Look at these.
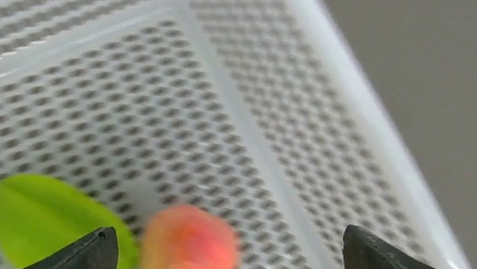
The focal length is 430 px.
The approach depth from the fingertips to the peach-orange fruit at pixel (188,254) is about 4.4 cm.
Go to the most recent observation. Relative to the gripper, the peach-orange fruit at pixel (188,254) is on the left.
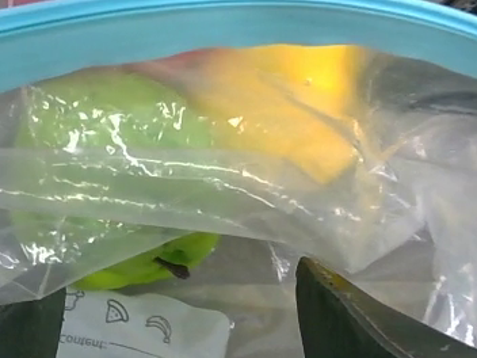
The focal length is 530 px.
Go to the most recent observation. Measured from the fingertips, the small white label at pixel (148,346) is 5.4 cm away.
